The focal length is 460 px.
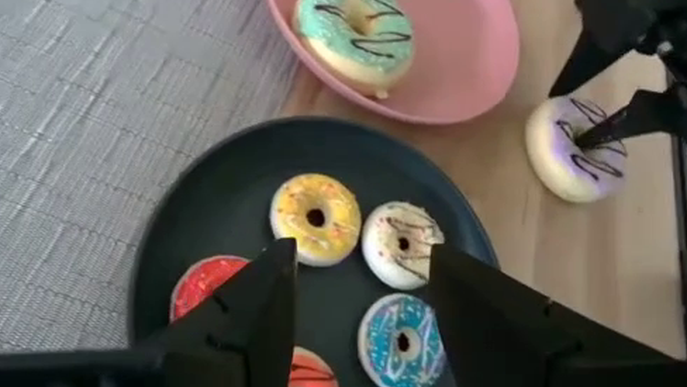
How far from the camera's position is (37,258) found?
0.669 ft

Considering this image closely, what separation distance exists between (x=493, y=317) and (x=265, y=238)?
0.18m

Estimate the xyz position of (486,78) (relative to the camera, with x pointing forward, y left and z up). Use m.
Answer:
(0.331, -0.103, 0.084)

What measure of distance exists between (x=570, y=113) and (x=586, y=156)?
0.04 meters

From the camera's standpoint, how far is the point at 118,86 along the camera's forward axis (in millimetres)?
244

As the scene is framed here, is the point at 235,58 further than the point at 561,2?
No

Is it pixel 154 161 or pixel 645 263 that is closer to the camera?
pixel 154 161

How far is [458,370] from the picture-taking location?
0.298 feet

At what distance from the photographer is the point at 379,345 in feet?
0.76

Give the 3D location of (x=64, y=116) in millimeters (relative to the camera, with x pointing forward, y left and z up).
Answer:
(228, 144, 40)

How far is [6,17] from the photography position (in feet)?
0.76

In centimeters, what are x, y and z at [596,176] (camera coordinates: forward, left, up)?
(32.6, -17.8, 1.2)

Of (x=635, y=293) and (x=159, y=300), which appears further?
(x=635, y=293)

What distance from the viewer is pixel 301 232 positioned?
233mm

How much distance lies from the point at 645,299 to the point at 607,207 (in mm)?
72

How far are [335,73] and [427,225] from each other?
0.336 ft

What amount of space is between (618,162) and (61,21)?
37.9 centimetres

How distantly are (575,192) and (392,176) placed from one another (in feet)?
0.47

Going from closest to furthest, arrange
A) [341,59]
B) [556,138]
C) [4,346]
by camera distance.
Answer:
[4,346] → [341,59] → [556,138]

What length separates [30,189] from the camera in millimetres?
212

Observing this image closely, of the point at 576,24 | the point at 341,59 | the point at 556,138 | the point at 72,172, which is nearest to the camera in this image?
the point at 72,172

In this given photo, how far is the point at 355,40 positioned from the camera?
0.870 ft

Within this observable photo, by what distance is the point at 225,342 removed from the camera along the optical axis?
60mm
